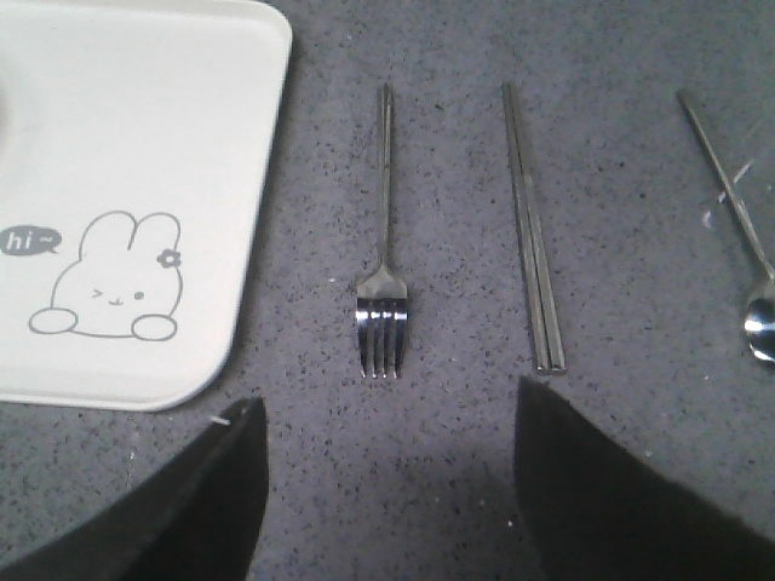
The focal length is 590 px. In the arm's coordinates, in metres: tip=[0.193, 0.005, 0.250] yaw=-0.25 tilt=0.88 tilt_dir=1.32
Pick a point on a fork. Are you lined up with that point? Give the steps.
Fork: at (380, 309)
Spot straight below the gripper: (398, 533)
Error right in the image ≈ -0.006 m
Error up in the image ≈ 0.096 m
Image right, in the arm's axes = (cos(yaw), sin(yaw)) = (cos(-0.25), sin(-0.25)) = (0.969, -0.247)
Image up, in the arm's axes = (-sin(yaw), cos(yaw)) = (0.247, 0.969)
Move = error right · image right + error up · image up = -0.006 · (0.969, -0.247) + 0.096 · (0.247, 0.969) = (0.018, 0.095) m
Target = tip + move = (0.193, 0.005) + (0.018, 0.095) = (0.211, 0.100) m
Distance to move = √(0.018² + 0.095²) = 0.097 m
Lined up (within 0.02 m)? 0.097 ≥ 0.02, so no
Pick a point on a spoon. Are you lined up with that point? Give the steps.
Spoon: at (759, 309)
Spot straight below the gripper: (398, 533)
Error right in the image ≈ 0.176 m
Error up in the image ≈ 0.098 m
Image right, in the arm's axes = (cos(yaw), sin(yaw)) = (cos(-0.25), sin(-0.25)) = (0.969, -0.247)
Image up, in the arm's axes = (-sin(yaw), cos(yaw)) = (0.247, 0.969)
Move = error right · image right + error up · image up = 0.176 · (0.969, -0.247) + 0.098 · (0.247, 0.969) = (0.195, 0.051) m
Target = tip + move = (0.193, 0.005) + (0.195, 0.051) = (0.388, 0.056) m
Distance to move = √(0.195² + 0.051²) = 0.202 m
Lined up (within 0.02 m)? 0.202 ≥ 0.02, so no
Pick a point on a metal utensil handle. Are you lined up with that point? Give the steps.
Metal utensil handle: at (695, 115)
Spot straight below the gripper: (398, 533)
Error right in the image ≈ 0.181 m
Error up in the image ≈ 0.227 m
Image right, in the arm's axes = (cos(yaw), sin(yaw)) = (cos(-0.25), sin(-0.25)) = (0.969, -0.247)
Image up, in the arm's axes = (-sin(yaw), cos(yaw)) = (0.247, 0.969)
Move = error right · image right + error up · image up = 0.181 · (0.969, -0.247) + 0.227 · (0.247, 0.969) = (0.231, 0.175) m
Target = tip + move = (0.193, 0.005) + (0.231, 0.175) = (0.424, 0.180) m
Distance to move = √(0.231² + 0.175²) = 0.290 m
Lined up (within 0.02 m)? 0.290 ≥ 0.02, so no
